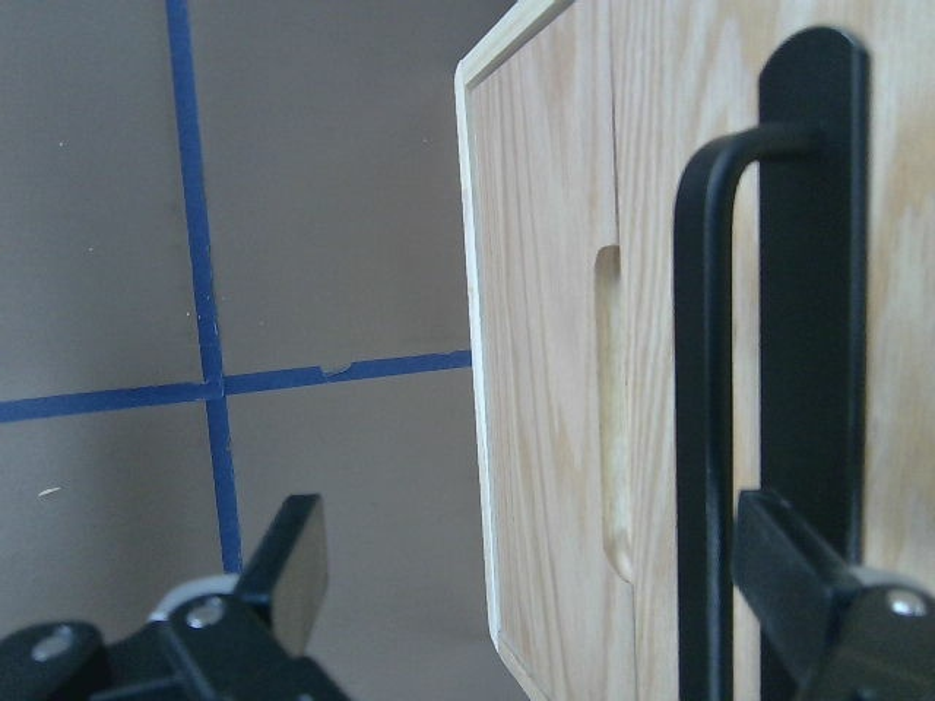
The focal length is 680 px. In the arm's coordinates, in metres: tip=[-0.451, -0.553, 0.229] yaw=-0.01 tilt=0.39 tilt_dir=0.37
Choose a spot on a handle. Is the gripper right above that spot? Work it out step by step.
Handle: pixel (810, 138)
Where the gripper would land: (364, 396)
Offset right in the picture ≈ 0.056 m
Offset up in the picture ≈ 0.084 m
Picture right, in the arm's axes = (cos(yaw), sin(yaw)) = (cos(-0.01), sin(-0.01)) = (1.000, -0.010)
Picture up, in the arm's axes = (-sin(yaw), cos(yaw)) = (0.010, 1.000)
Move = offset right × picture right + offset up × picture up = 0.056 × (1.000, -0.010) + 0.084 × (0.010, 1.000) = (0.057, 0.083) m
New position = tip + move = (-0.451, -0.553) + (0.057, 0.083) = (-0.394, -0.470) m
Length of the move = √(0.057² + 0.083²) = 0.101 m
Lined up (within 0.02 m)? 0.101 ≥ 0.02, so no
